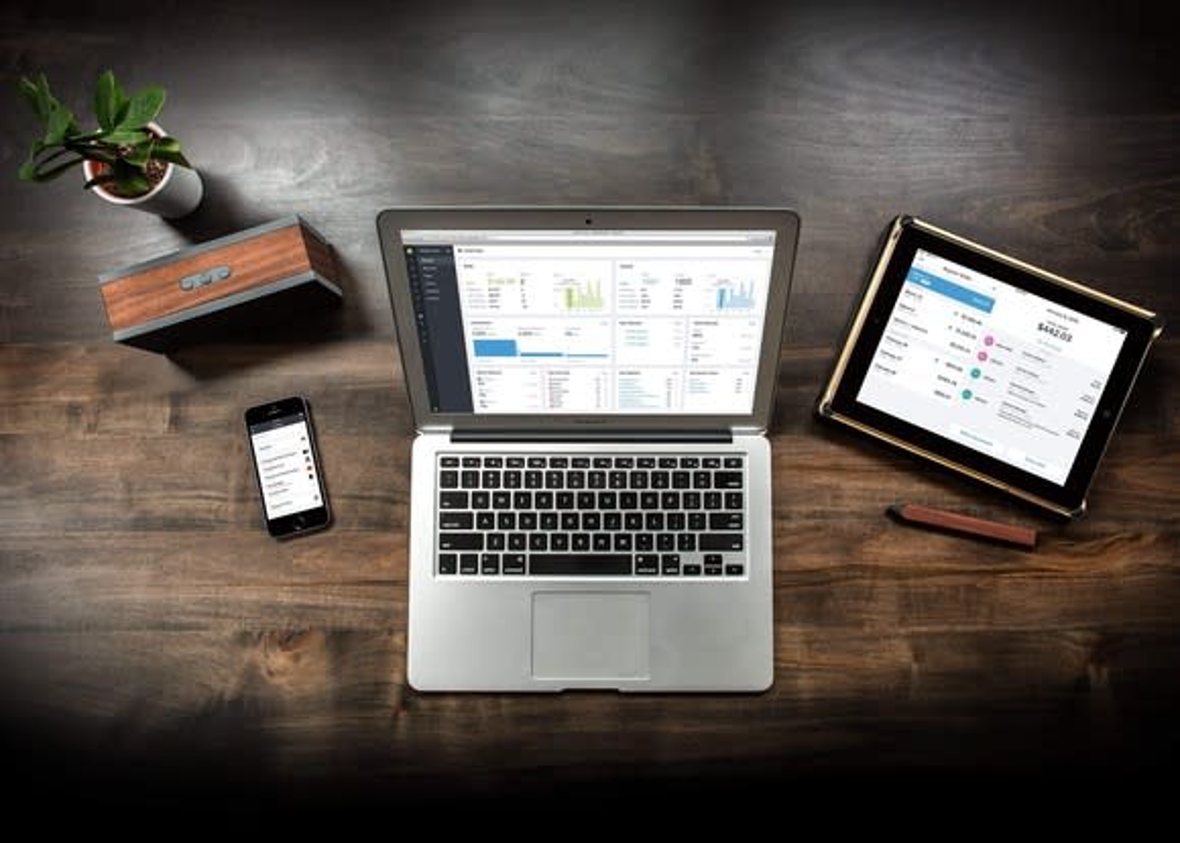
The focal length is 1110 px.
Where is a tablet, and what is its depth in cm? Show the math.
Location: (989, 367)
Edge pixels: (855, 314), (1119, 412)
Size in pixels = sqrt((1119 - 855)^2 + (412 - 314)^2) = 282 px
Actual size ≈ 24.5 cm
Depth = focal length * actual size / size in pixels = 1110 * 24.5 / 282 = 96.4 cm
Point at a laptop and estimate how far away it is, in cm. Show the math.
Location: (588, 444)
Edge pixels: (584, 208), (593, 685)
Size in pixels = sqrt((593 - 584)^2 + (685 - 208)^2) = 477 px
Actual size ≈ 40.8 cm
Depth = focal length * actual size / size in pixels = 1110 * 40.8 / 477 = 94.9 cm
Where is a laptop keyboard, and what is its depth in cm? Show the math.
Location: (591, 516)
Edge pixels: (440, 516), (745, 516)
Size in pixels = 745 - 440 = 305 px
Actual size ≈ 26.4 cm
Depth = focal length * actual size / size in pixels = 1110 * 26.4 / 305 = 96.1 cm
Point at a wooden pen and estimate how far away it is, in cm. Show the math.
Location: (963, 524)
Edge pixels: (888, 508), (1036, 540)
Size in pixels = sqrt((1036 - 888)^2 + (540 - 508)^2) = 151 px
Actual size ≈ 13.2 cm
Depth = focal length * actual size / size in pixels = 1110 * 13.2 / 151 = 97.0 cm
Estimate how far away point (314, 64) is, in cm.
104.6
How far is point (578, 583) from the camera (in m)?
0.952
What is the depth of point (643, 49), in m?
1.049
